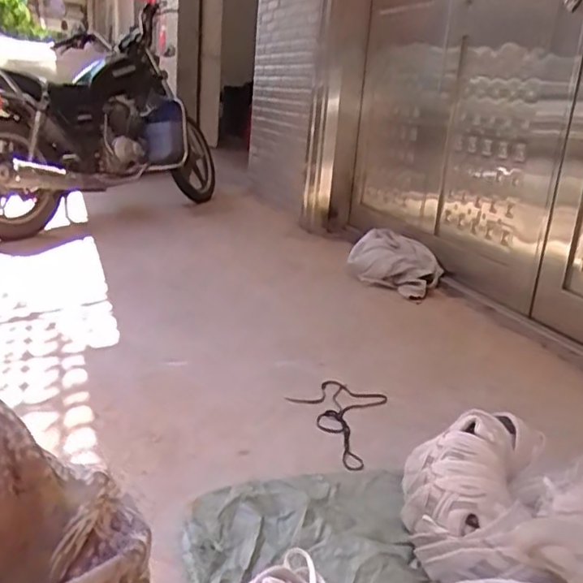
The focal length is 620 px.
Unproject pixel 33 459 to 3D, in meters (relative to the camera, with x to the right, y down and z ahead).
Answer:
(-0.111, 0.073, 0.269)

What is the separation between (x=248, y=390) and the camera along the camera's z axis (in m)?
1.577

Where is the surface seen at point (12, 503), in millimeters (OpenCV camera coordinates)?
(-113, 86, 253)

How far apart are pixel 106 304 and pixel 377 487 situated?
4.365ft

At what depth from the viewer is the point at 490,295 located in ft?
7.194

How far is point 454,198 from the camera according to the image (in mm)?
2544

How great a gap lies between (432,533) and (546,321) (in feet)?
3.882

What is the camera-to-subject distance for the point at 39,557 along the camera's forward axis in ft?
0.847

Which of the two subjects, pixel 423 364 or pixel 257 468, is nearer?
pixel 257 468

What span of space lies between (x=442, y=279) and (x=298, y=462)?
128.0 cm

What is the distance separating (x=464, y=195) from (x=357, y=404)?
126.3 cm

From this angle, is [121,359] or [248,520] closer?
[248,520]

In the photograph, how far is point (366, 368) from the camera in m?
1.969

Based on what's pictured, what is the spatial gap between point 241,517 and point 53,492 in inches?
33.40

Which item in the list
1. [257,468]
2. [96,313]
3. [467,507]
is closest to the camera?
[467,507]

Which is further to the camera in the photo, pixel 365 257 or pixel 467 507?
pixel 365 257

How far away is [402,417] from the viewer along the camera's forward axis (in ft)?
4.925

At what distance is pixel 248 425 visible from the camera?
4.608ft

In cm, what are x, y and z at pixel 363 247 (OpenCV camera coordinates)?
(29.3, -18.0, 253.6)

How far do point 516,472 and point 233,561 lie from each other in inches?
20.22

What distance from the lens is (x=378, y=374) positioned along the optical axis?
1.949 metres

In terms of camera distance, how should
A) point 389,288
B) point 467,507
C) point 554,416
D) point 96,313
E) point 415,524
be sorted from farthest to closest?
point 389,288 → point 96,313 → point 554,416 → point 415,524 → point 467,507

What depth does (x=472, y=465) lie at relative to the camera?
1.005m
